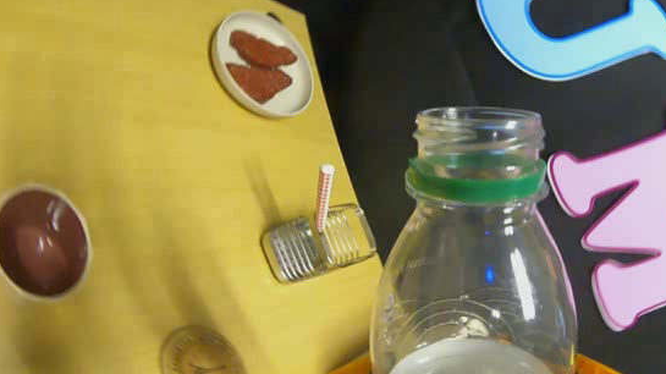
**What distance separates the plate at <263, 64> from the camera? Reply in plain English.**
The camera is 63.1 cm from the plate at <263, 64>.

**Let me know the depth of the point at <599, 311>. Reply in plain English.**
It's 52.6 cm away.

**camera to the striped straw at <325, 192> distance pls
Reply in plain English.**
Somewhere near 40.3 cm.

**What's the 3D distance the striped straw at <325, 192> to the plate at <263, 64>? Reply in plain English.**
roughly 34.6 cm

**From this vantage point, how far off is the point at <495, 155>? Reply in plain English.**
The point at <495, 155> sits about 8.2 cm away.

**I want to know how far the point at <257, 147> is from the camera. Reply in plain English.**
About 58.0 cm from the camera.

